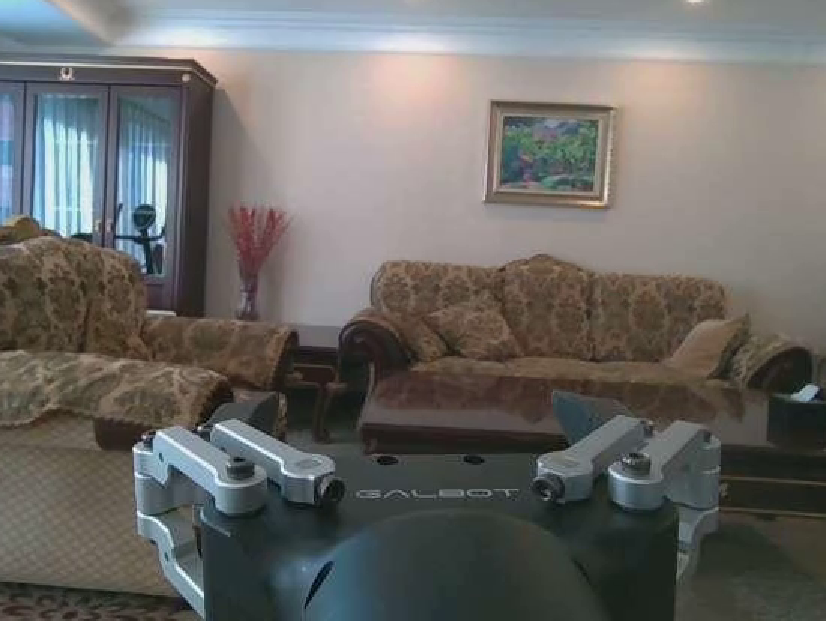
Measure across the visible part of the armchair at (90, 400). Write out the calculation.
True span ≈ 113.6 cm
Edge pixels: (74, 587), (104, 250)
Apparent span = √((104 - 74)² + (587 - 250)²) = 338 px
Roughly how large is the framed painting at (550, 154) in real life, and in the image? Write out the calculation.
True span ≈ 80.8 cm
Edge pixels: (486, 151), (614, 158)
Apparent span = √((614 - 486)² + (158 - 151)²) = 128 px
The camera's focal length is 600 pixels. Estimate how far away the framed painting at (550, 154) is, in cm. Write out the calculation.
Depth = focal length · true span / apparent span = 600 · 80.8 / 128 = 378.8 cm
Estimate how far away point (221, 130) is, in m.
3.904
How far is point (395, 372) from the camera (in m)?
2.669
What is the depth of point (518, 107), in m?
3.782
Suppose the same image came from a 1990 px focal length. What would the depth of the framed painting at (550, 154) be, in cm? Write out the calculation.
Depth = focal length · true span / apparent span = 1990 · 80.8 / 128 = 1256.2 cm
